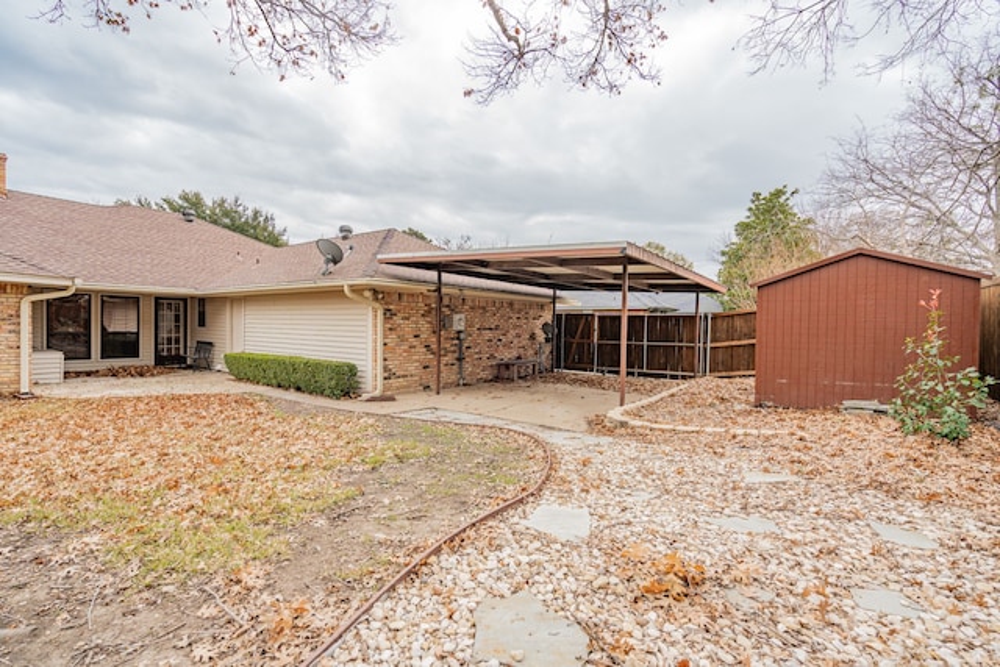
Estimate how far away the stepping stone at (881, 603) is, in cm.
241.0
